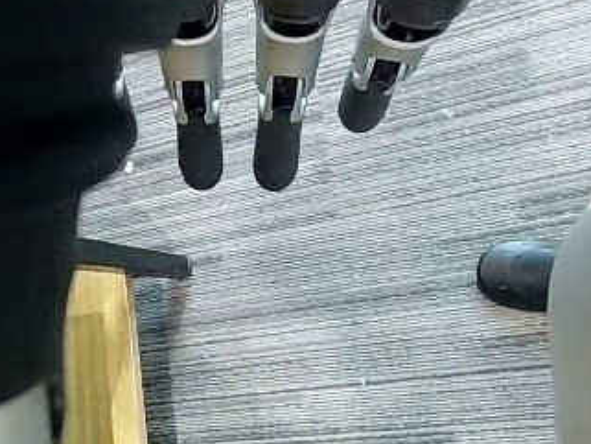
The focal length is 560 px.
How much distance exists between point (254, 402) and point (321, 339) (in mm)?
99

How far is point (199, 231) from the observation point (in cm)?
62.6

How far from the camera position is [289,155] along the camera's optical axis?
0.204m

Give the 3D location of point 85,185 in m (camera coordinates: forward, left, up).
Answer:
(0.062, 0.024, 0.004)

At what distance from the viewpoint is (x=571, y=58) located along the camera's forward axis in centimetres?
54.0

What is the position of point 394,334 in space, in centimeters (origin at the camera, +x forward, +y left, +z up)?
(56.0, -9.6, -11.0)

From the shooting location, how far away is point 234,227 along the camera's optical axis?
615 mm

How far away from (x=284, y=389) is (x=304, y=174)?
0.227 metres

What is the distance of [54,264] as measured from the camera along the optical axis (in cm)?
6.5

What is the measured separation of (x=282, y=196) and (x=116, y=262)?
0.632 feet

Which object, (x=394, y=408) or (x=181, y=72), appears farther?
(x=394, y=408)

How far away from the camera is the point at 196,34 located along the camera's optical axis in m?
0.154

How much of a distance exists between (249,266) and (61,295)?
21.12 inches

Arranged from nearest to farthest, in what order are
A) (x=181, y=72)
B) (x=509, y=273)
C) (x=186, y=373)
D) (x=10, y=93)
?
(x=10, y=93) < (x=181, y=72) < (x=509, y=273) < (x=186, y=373)

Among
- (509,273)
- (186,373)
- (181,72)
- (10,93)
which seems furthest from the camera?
(186,373)

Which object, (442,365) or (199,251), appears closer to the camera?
(442,365)

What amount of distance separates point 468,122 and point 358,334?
23.6cm

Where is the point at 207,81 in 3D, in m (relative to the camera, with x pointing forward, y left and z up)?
(0.180, 0.029, 0.046)

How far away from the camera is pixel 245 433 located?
59.1 cm

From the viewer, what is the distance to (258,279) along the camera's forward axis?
60.2 centimetres

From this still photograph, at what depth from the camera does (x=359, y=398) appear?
0.563 m

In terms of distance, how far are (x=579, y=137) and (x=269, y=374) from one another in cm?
37.6
